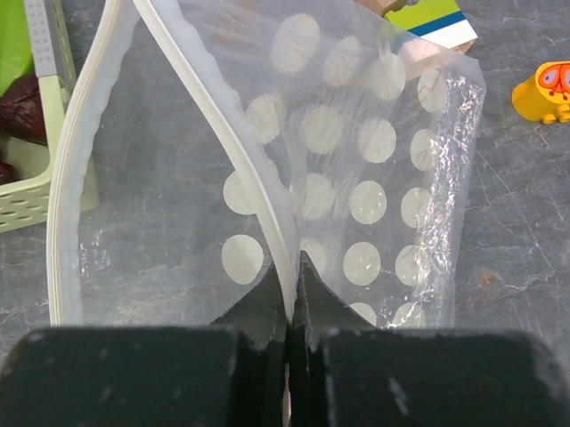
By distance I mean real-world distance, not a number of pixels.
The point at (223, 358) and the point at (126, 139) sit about 287 millimeters from each other.
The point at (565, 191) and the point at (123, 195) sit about 360 millimeters from each other.
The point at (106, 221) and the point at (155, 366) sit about 282 millimeters from each other.
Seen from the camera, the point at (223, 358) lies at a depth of 33 millimeters.
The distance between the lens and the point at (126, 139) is 288 millimeters.
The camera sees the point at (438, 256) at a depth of 292 millimeters.
